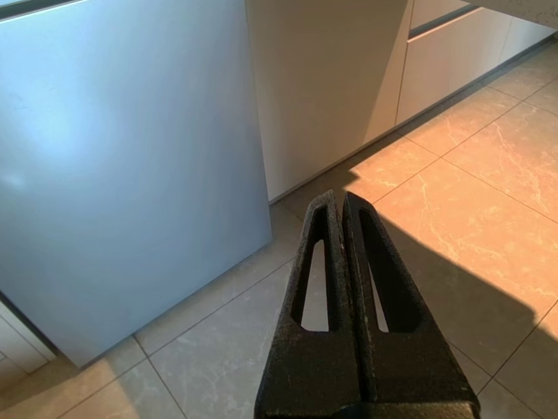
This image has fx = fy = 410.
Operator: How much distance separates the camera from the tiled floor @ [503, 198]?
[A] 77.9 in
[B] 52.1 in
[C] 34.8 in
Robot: B
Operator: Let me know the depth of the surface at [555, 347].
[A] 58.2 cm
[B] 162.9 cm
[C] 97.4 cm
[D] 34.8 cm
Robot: C
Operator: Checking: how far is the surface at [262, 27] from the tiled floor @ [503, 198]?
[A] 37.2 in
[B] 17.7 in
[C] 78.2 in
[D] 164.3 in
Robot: A
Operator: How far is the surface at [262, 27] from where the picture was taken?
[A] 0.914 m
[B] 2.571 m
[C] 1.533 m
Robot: A
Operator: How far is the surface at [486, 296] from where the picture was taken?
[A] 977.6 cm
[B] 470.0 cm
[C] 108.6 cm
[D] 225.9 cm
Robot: C
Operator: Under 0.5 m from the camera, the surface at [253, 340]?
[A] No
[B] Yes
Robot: A
